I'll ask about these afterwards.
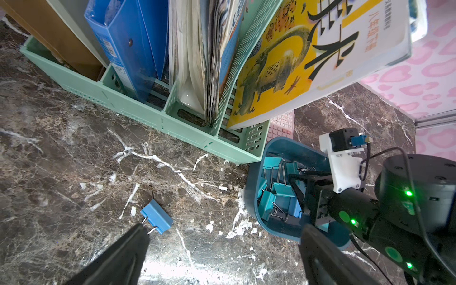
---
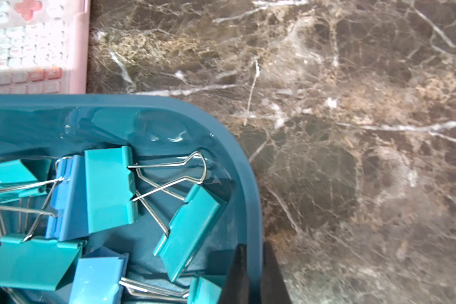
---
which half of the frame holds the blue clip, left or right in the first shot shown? Left.
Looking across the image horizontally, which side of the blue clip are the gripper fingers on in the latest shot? Right.
